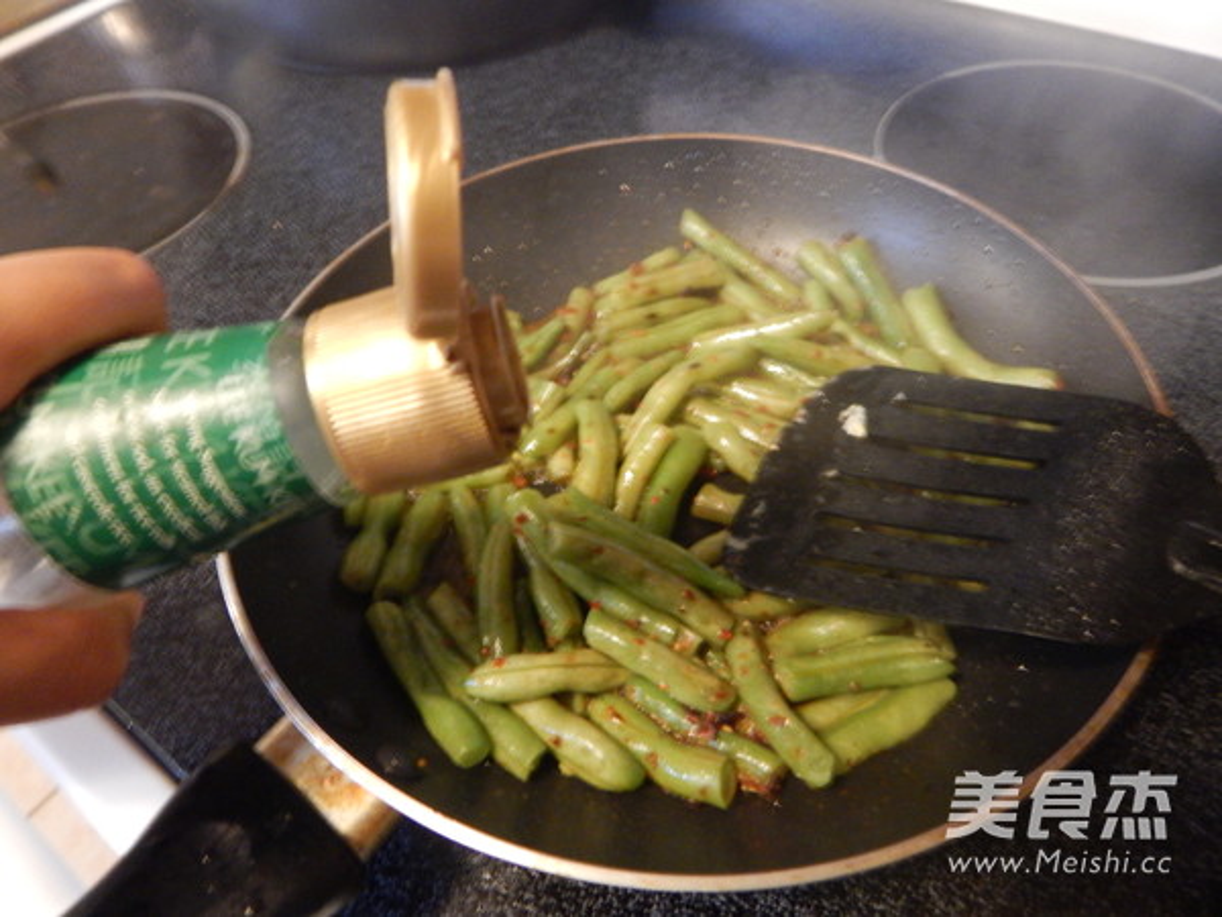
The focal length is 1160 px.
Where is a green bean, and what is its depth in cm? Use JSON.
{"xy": [640, 543], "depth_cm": 34.7}
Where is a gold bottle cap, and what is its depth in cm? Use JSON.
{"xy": [418, 327], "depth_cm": 20.3}
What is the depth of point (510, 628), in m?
0.34
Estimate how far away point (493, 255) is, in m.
0.45
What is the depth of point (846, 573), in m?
0.32
